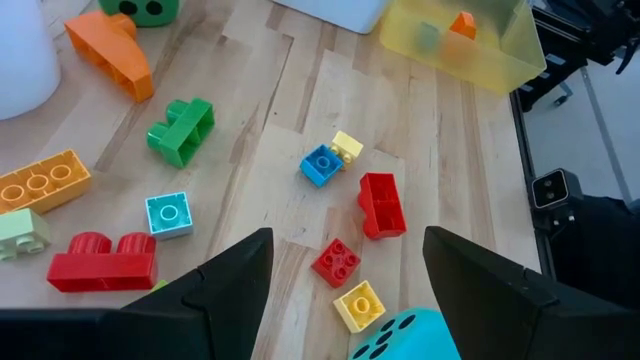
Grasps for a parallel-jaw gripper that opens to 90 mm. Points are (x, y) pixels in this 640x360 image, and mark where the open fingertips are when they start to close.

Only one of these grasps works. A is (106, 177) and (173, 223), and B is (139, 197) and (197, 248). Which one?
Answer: B

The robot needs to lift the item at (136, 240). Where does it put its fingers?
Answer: [[120, 230], [171, 287]]

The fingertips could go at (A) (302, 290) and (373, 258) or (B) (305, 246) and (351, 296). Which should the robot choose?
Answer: A

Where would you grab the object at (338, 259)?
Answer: [[301, 260], [366, 267]]

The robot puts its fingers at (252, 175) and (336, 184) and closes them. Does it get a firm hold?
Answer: No

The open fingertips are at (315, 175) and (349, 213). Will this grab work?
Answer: No

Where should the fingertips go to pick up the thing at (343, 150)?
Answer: [[312, 145], [344, 181]]

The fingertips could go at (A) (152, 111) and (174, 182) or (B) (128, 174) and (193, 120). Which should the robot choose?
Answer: A

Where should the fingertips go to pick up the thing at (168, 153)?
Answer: [[152, 120], [207, 147]]

